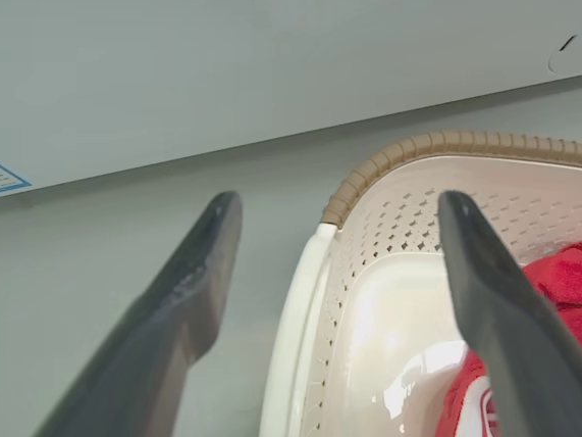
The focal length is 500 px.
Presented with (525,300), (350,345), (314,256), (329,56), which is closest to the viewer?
(525,300)

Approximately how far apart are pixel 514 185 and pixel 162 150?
8.22 inches

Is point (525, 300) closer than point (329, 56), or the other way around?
point (525, 300)

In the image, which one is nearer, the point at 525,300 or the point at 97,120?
the point at 525,300

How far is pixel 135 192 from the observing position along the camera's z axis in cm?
35.8

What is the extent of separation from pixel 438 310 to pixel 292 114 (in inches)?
6.18

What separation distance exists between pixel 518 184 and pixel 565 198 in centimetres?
3.1

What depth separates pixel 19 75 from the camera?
8.46 inches

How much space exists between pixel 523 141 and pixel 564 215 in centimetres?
6.5

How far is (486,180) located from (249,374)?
0.621ft

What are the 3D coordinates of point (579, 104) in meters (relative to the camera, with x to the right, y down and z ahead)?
(0.233, -0.090, 0.379)

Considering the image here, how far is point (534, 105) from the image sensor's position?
37.7 centimetres

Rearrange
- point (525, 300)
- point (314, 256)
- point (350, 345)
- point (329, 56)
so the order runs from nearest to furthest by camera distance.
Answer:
point (525, 300) < point (314, 256) < point (329, 56) < point (350, 345)

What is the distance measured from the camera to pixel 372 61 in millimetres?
269

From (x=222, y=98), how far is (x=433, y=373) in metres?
0.21

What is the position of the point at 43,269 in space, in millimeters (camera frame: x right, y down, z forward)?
(-160, 32, 346)

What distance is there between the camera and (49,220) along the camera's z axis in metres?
0.35

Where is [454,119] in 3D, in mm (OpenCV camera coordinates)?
(125, -75, 372)

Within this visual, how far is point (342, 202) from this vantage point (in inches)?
8.27

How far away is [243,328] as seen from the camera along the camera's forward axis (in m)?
0.34

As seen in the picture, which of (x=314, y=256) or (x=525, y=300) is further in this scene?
(x=314, y=256)

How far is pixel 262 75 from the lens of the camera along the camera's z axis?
0.26 m

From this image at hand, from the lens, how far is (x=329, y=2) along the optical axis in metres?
0.21
